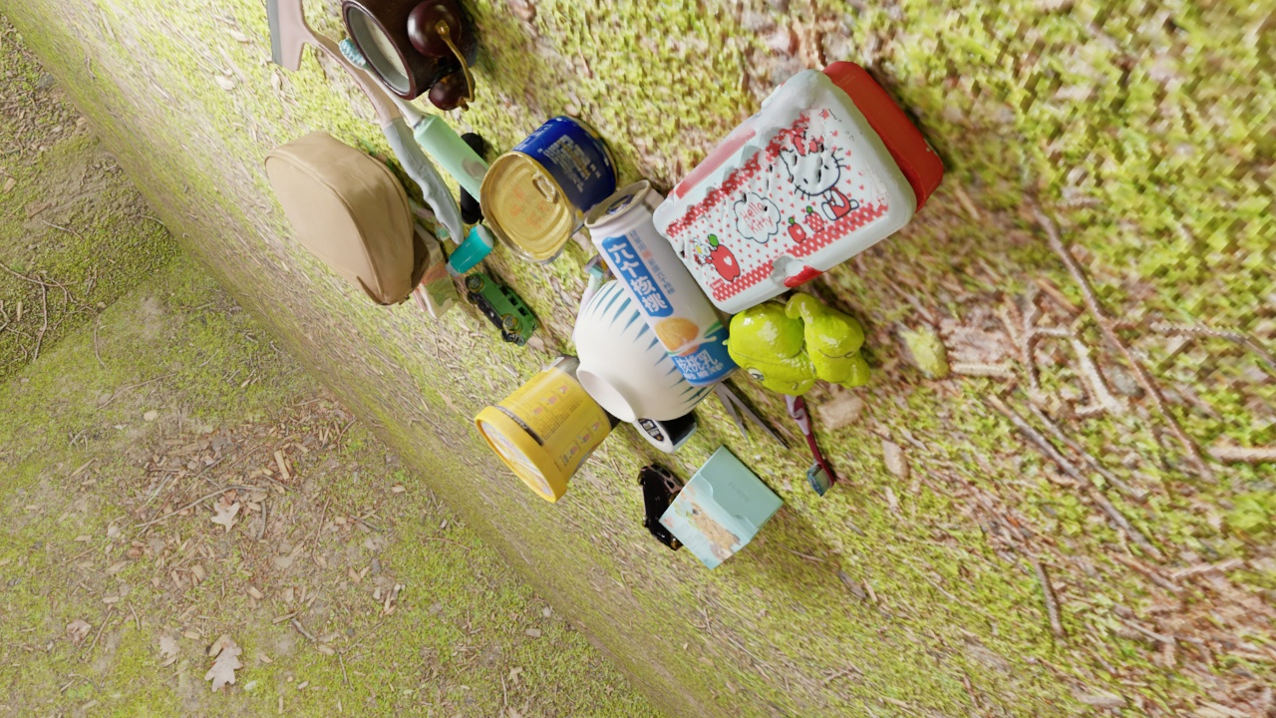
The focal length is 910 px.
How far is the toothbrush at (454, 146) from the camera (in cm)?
70.1
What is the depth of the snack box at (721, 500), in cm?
86.5
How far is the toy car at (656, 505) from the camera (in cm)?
100.7
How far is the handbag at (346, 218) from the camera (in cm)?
92.8
